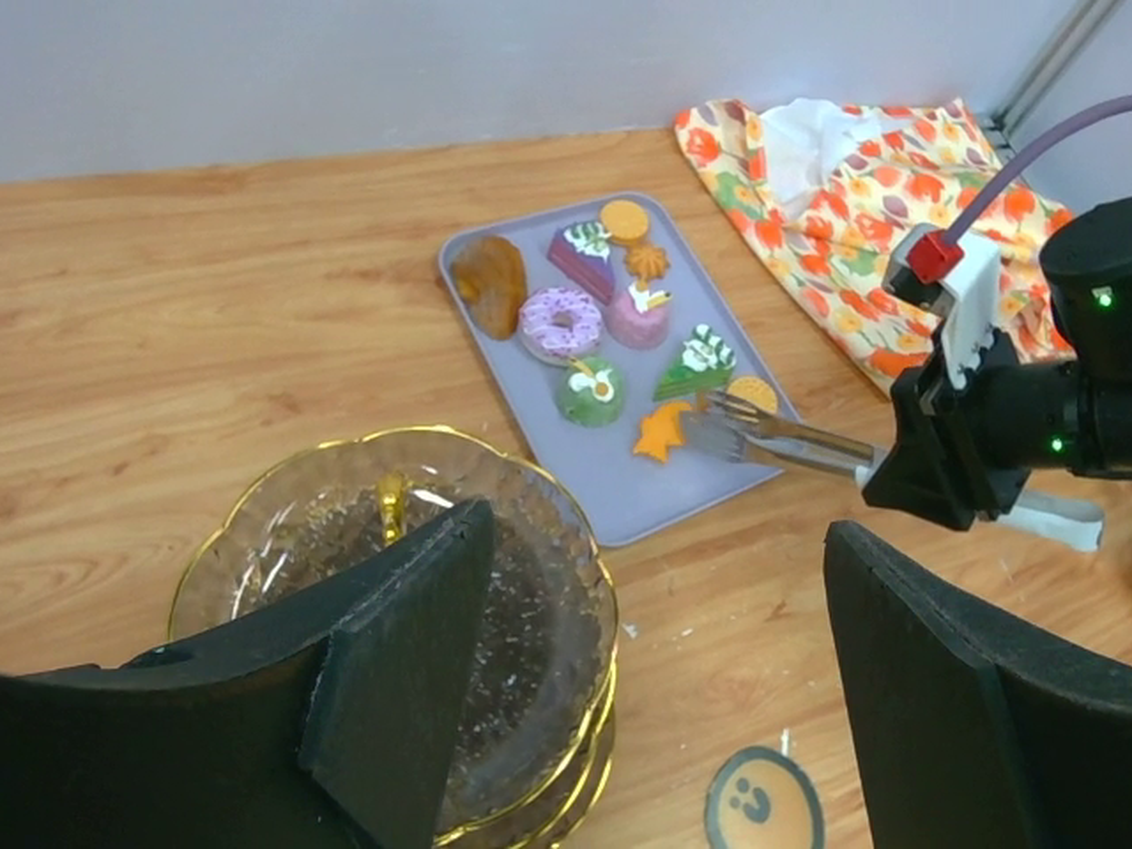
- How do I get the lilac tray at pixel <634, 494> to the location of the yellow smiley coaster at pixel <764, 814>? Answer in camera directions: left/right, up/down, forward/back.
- 91 millimeters right, then 210 millimeters down, then 82 millimeters back
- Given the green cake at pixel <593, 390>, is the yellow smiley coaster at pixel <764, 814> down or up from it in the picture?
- Down
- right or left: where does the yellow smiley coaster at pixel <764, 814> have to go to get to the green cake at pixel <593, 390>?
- Left
